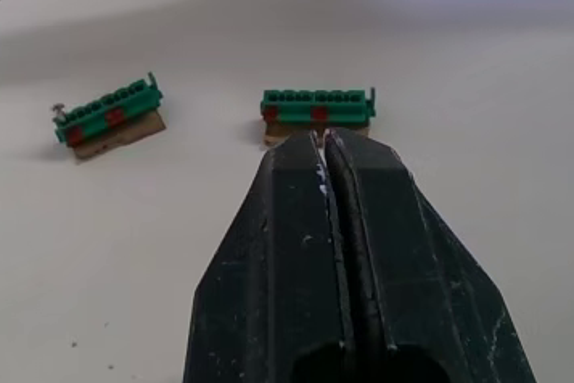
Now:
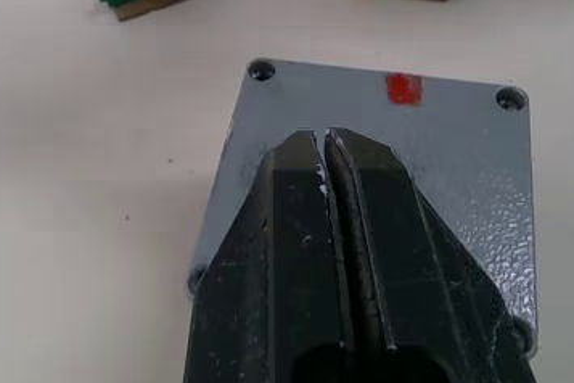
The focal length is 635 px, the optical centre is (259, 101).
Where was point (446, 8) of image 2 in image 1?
hidden
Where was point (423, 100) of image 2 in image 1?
hidden
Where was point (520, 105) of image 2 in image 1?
hidden
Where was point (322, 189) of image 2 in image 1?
on the gripper
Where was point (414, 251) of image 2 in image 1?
on the gripper
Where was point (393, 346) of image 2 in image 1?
on the gripper
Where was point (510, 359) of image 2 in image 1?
on the gripper
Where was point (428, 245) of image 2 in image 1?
on the gripper
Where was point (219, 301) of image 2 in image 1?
on the gripper
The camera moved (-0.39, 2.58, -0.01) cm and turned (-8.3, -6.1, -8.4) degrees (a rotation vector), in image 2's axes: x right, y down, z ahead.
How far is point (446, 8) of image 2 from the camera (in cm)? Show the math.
Same point in image 1: hidden, so can't triangulate
Depth by eye ≈ 24.2 cm
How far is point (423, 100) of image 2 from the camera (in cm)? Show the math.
Same point in image 1: hidden, so can't triangulate
Depth by eye ≈ 14.9 cm
